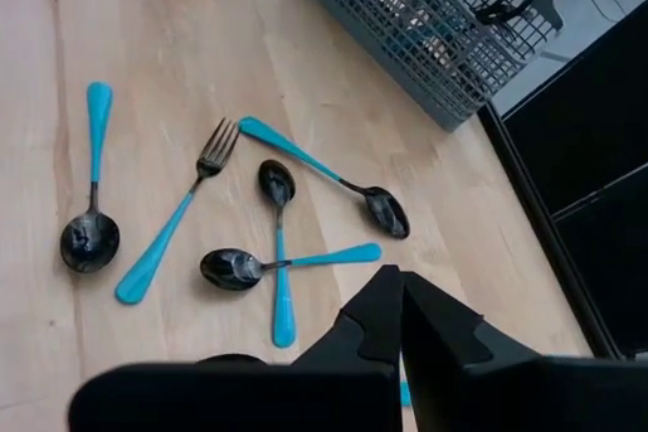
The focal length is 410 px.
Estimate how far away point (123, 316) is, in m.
0.271
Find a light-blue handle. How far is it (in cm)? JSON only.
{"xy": [254, 129], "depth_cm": 38.9}
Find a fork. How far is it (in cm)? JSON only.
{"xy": [215, 154], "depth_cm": 35.9}
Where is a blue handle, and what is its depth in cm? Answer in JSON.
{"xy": [98, 92], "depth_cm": 33.5}
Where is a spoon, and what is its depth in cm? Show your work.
Pixel: (389, 217)
Endpoints: (249, 116), (409, 227)
Size in the image = √((409 − 249)² + (227 − 116)²) = 195 px
Real size ≈ 19.3 cm
Depth = focal length × real size ÷ size in the image = 410 × 19.3 ÷ 195 = 40.6 cm
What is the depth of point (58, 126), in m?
0.308
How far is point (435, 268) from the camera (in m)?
0.421
